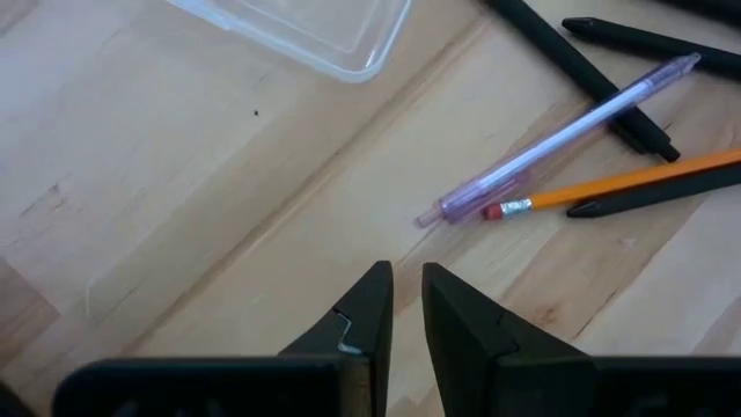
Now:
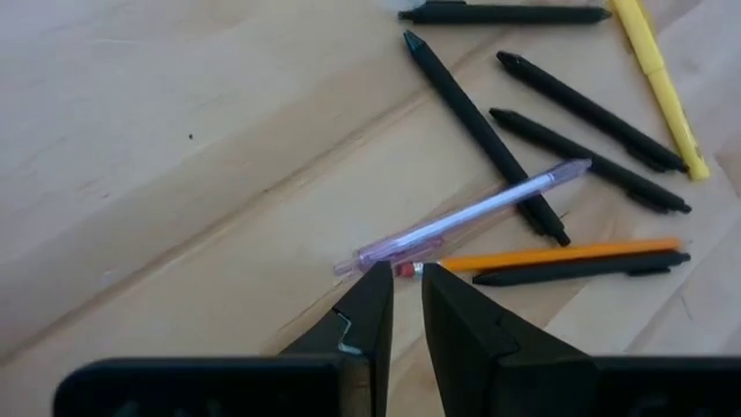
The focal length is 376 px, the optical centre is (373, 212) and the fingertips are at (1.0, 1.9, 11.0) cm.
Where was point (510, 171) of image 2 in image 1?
[596, 87]
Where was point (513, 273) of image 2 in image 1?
[613, 200]
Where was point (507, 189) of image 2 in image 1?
[595, 107]
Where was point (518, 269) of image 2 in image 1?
[618, 194]
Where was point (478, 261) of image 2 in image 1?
[572, 191]
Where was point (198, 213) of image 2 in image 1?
[276, 186]
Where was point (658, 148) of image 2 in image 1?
out of view
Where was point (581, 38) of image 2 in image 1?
out of view
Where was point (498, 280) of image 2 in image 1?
[596, 210]
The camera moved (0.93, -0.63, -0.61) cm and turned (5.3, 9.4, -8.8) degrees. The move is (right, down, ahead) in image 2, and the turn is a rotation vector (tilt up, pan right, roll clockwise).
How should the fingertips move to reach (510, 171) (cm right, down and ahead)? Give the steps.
In image 1: (596, 87)
Lens distortion: small, but the parallax is too slight for a reliable depth
Depth by eye: about 22.6 cm
Right of the camera = (x - centre x) * depth / focal length = (510 - 373) * 22.6 / 376 = 8.2 cm
Down from the camera = (y - centre y) * depth / focal length = (171 - 212) * 22.6 / 376 = -2.5 cm
From the fingertips = (right, down, depth) - fingertips = (8.2, -2.5, 22.6) - (1.0, 1.9, 11.0) = (7.2, -4.4, 11.6) cm
Between the fingers? no
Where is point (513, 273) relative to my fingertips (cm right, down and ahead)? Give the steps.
In image 1: (613, 200)
Lens distortion: small, but the parallax is too slight for a reliable depth
Depth by eye: about 21.5 cm
Right of the camera = (x - centre x) * depth / focal length = (513 - 373) * 21.5 / 376 = 8.0 cm
Down from the camera = (y - centre y) * depth / focal length = (273 - 212) * 21.5 / 376 = 3.5 cm
From the fingertips = (right, down, depth) - fingertips = (8.0, 3.5, 21.5) - (1.0, 1.9, 11.0) = (7.0, 1.6, 10.5) cm
Between the fingers? no
